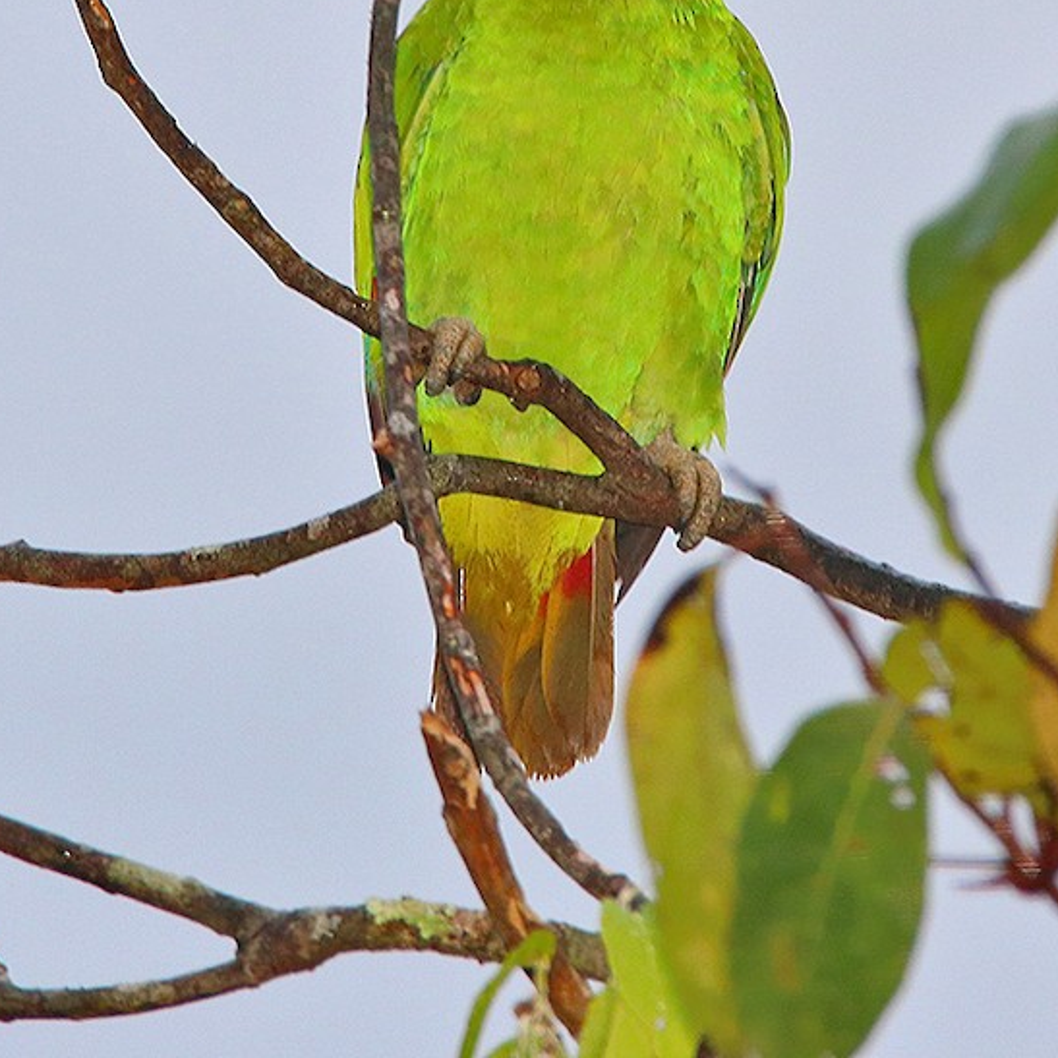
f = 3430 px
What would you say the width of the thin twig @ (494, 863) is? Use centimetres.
approximately 1.1 cm
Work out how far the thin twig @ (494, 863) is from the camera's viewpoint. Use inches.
approximately 35.3 in
